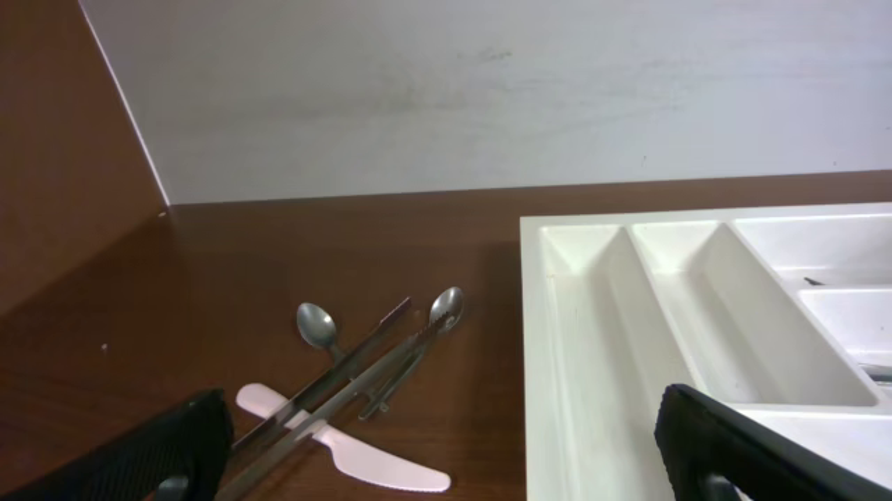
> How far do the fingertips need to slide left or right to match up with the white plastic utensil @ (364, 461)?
5 centimetres to the left.
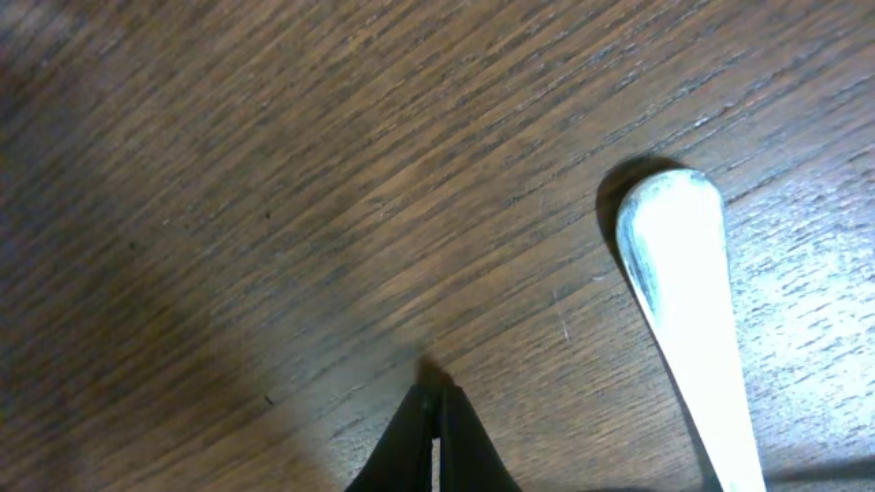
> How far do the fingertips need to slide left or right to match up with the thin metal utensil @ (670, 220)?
4 centimetres to the right.
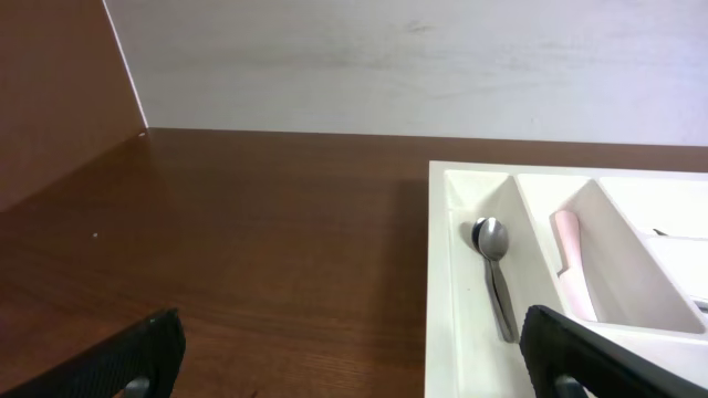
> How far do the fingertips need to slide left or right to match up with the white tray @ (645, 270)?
24 centimetres to the right.
